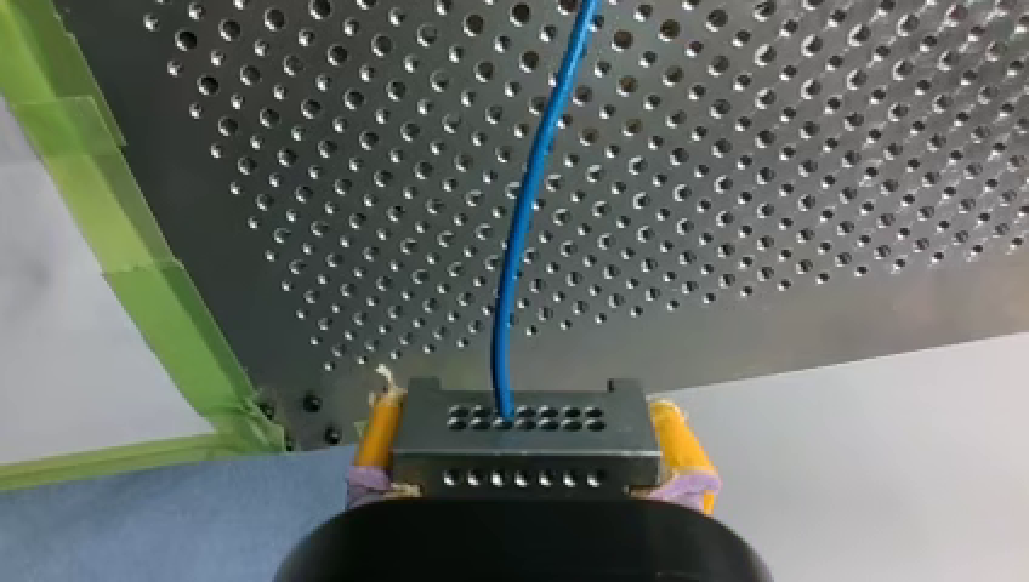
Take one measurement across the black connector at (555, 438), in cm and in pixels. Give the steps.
Physical size ≈ 4.0 cm
Opposite edges: (394, 437), (656, 440)
Apparent size = √((656 − 394)² + (440 − 437)²) = 262 px
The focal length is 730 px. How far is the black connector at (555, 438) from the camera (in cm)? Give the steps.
Distance = focal length × physical size / apparent size = 730 × 4.0 / 262 = 11.1 cm
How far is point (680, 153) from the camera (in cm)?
35.2
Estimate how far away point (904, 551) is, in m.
0.58
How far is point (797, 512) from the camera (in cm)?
54.2
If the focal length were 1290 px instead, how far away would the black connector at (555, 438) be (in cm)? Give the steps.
Distance = focal length × physical size / apparent size = 1290 × 4.0 / 262 = 19.7 cm
